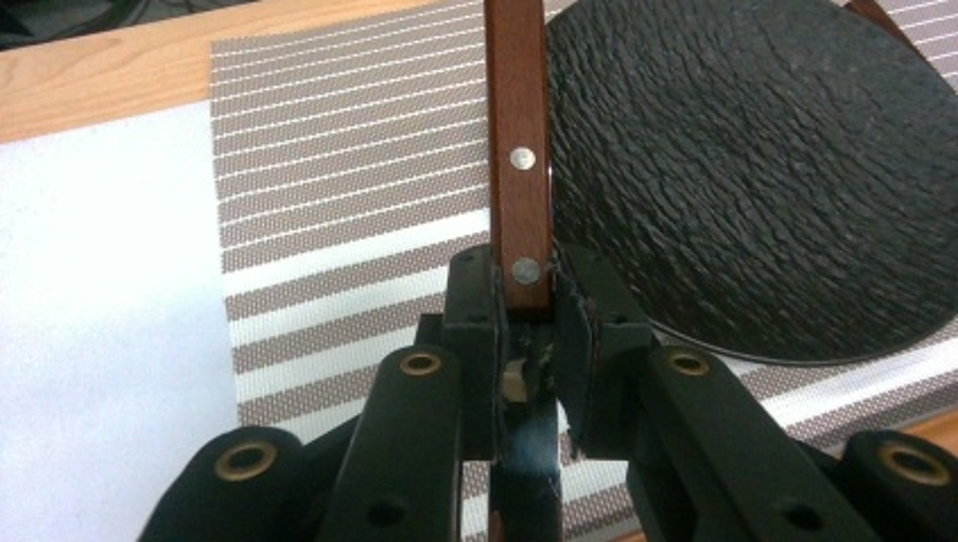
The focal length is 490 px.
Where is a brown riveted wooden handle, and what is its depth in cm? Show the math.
Location: (520, 188)
Endpoints: (491, 159), (548, 158)
Apparent size = sqrt((548 - 491)**2 + (159 - 158)**2) = 57 px
Real size ~ 1.1 cm
Depth = focal length * real size / apparent size = 490 * 1.1 / 57 = 9.5 cm
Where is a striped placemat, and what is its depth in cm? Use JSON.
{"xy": [351, 100], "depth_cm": 25.0}
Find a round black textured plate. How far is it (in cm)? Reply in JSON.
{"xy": [755, 120], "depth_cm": 23.2}
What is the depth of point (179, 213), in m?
0.221
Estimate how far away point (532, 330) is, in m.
0.092
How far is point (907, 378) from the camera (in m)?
0.191
